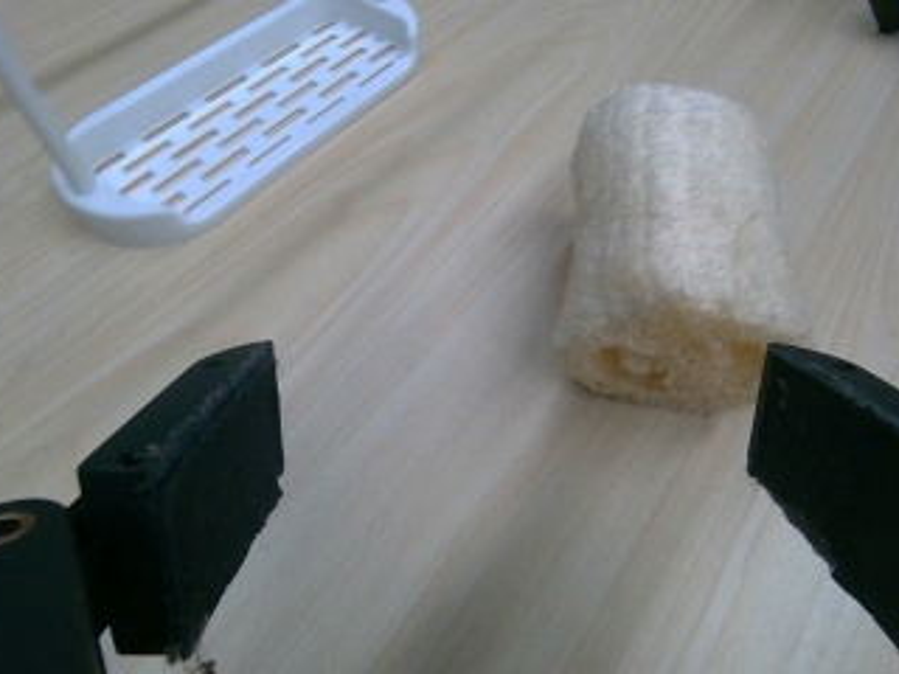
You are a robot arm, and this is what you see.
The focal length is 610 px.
1. What's the span of the beige loofah roll @ column 681, row 301 along its longest direction? Answer in a sentence.
I'd guess 9.0cm.
2. Before I do anything, I need to know how wide the beige loofah roll @ column 681, row 301 is. Tell me briefly.
5.1cm or so.
